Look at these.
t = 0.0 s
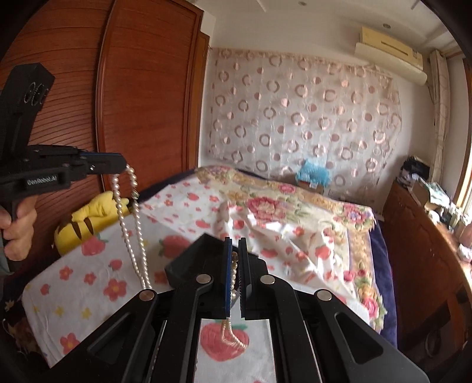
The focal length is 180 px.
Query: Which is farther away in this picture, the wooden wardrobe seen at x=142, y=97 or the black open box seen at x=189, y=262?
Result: wooden wardrobe
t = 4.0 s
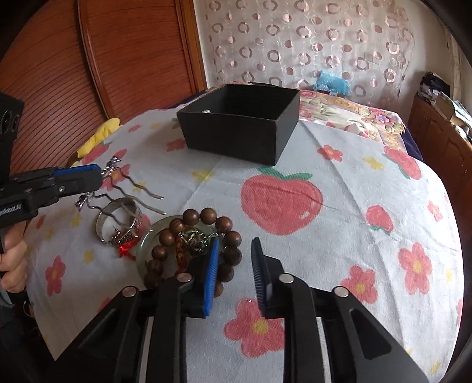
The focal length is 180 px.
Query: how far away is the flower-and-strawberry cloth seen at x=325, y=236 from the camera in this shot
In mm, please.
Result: 136
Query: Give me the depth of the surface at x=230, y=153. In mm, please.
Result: 211
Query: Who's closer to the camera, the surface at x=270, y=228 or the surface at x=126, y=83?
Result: surface at x=270, y=228
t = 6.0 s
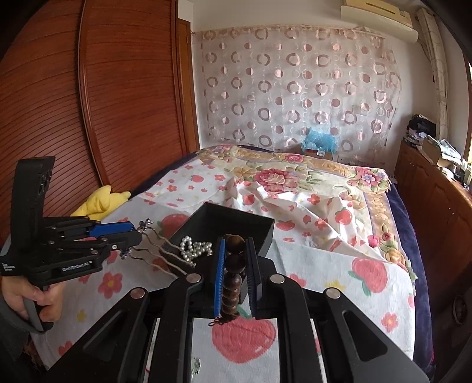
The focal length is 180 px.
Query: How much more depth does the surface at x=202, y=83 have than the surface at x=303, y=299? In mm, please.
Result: 1826
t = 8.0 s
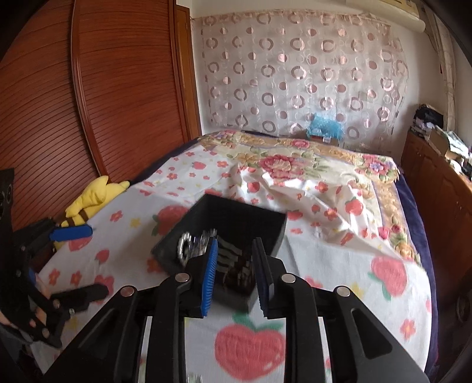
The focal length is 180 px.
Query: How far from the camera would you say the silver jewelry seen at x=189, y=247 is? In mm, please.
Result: 238
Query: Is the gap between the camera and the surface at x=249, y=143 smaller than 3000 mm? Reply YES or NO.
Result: YES
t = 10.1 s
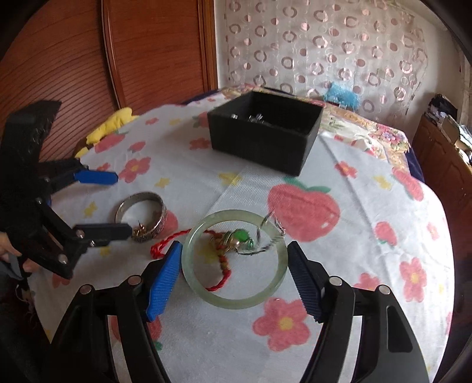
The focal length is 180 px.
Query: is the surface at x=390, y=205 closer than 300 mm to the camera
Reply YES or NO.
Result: YES
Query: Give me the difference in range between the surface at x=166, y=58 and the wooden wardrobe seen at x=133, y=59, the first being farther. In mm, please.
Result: 172
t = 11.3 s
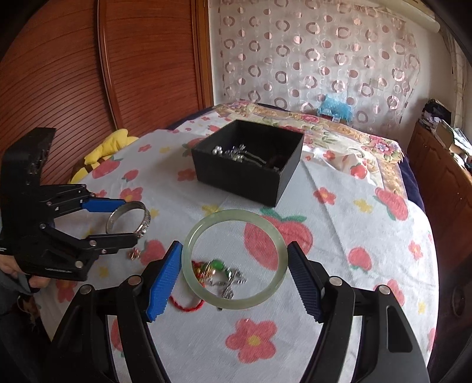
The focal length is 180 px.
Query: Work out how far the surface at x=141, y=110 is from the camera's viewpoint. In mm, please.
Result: 825
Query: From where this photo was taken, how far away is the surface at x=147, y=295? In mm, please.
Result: 65
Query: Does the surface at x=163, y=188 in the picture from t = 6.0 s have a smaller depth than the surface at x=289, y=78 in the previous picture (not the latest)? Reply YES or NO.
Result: YES
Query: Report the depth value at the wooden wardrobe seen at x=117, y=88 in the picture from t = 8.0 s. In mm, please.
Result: 652
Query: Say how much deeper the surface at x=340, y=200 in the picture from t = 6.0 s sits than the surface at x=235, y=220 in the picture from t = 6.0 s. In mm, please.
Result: 359
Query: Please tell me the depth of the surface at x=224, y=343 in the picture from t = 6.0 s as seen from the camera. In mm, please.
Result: 169
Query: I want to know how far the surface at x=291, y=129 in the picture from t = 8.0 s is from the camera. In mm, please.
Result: 1828
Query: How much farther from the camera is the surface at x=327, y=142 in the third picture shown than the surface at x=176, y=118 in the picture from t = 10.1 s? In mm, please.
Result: 1333
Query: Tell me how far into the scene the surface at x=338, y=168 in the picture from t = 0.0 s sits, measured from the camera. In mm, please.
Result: 1764
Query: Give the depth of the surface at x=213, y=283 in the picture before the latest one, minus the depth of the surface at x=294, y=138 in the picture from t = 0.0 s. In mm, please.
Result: -1735
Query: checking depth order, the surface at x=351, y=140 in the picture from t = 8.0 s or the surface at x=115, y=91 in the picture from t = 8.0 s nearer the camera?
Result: surface at x=115, y=91 in the picture from t = 8.0 s
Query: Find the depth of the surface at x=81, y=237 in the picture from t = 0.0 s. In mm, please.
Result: 482
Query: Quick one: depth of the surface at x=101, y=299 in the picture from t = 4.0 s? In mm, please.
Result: 111
